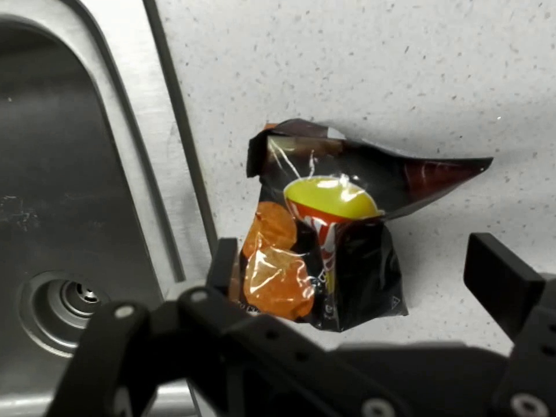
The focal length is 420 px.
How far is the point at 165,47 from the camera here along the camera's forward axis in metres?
0.24

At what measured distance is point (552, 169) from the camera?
0.25 meters

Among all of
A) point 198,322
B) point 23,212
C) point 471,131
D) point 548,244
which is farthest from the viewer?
point 23,212

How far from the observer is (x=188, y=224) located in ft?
0.91

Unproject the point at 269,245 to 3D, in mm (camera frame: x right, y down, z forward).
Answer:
(-5, 21, 241)

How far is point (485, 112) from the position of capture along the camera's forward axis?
244 mm

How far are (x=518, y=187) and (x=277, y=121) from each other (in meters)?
0.15

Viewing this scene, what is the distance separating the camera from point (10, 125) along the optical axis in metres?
0.39

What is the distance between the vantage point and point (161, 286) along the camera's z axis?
0.30 m

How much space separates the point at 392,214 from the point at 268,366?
13.7cm

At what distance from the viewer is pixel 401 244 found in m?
0.28

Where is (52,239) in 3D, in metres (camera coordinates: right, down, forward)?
(-0.236, 0.032, 0.439)

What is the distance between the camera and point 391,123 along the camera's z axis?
0.25m

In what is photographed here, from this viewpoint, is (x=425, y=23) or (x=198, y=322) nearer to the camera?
(x=198, y=322)

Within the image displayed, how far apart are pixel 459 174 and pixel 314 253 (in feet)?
0.27

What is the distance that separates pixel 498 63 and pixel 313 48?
103 mm

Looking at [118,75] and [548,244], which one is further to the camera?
[548,244]

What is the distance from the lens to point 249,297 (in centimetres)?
24.4

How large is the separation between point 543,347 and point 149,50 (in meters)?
0.23

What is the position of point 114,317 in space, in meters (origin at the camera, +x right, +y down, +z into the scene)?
(-0.041, 0.027, 0.105)

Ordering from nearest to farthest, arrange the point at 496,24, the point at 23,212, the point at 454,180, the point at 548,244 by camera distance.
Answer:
1. the point at 454,180
2. the point at 496,24
3. the point at 548,244
4. the point at 23,212

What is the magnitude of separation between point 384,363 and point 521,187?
21.6cm

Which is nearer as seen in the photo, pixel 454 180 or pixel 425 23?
pixel 454 180
